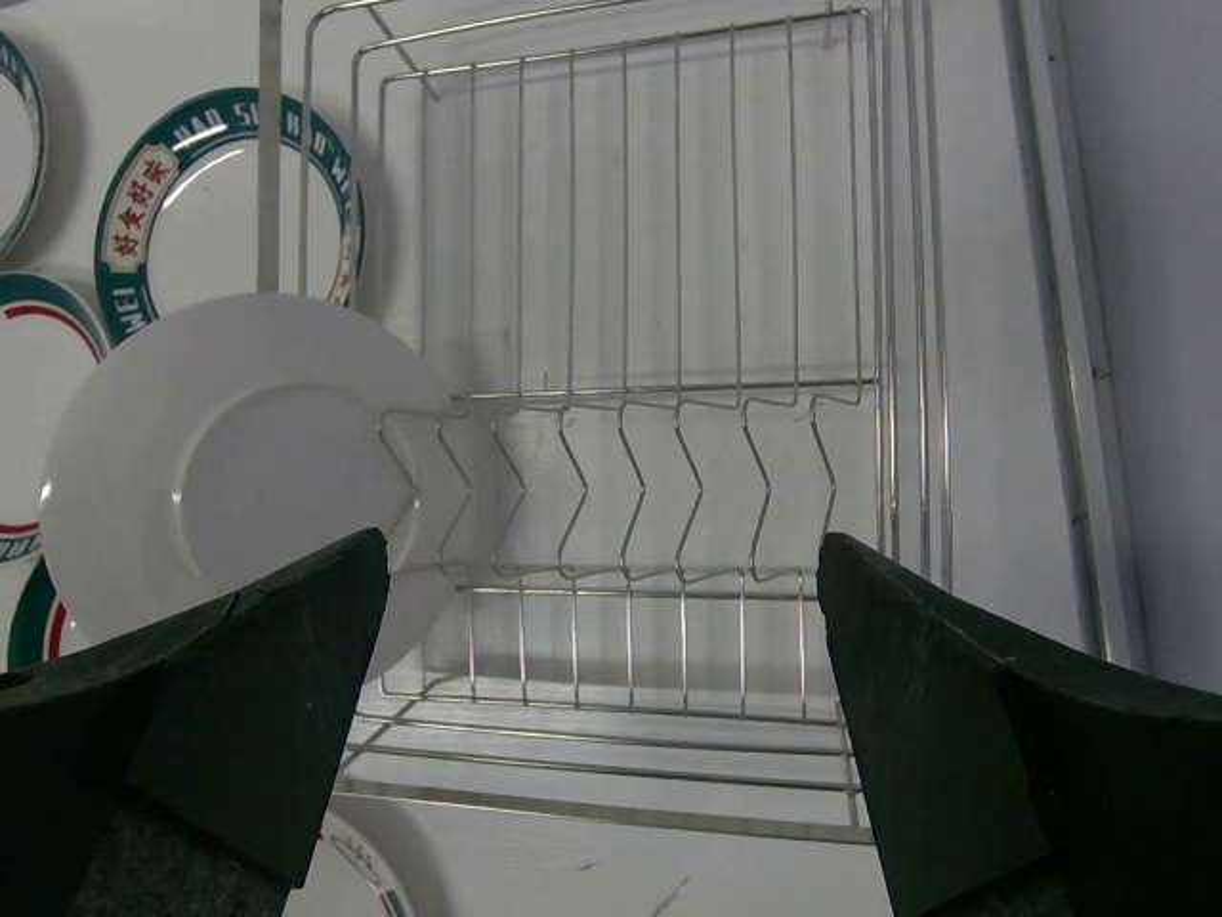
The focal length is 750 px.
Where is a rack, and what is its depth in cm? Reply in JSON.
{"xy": [655, 239], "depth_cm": 41.7}
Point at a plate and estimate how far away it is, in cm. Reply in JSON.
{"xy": [193, 482], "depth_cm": 29.2}
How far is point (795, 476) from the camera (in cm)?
39.6
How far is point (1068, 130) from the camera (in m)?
0.381
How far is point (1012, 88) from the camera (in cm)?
37.8
